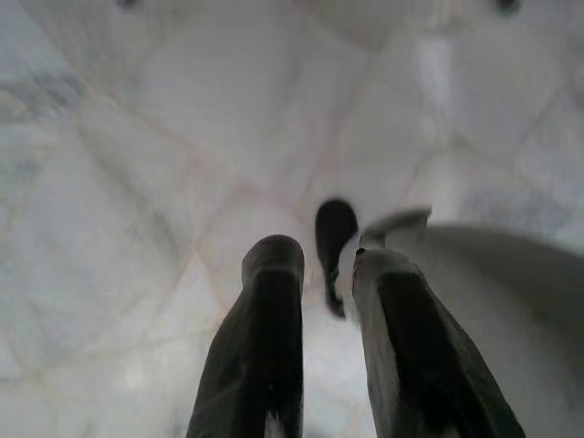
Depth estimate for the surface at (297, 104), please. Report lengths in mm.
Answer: 617 mm
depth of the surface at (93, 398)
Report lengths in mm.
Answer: 654 mm
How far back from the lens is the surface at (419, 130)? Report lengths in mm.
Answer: 616 mm
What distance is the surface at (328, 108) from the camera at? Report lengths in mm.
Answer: 617 mm
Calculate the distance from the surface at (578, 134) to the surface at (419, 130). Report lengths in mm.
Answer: 269 mm
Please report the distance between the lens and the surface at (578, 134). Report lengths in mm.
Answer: 612 mm
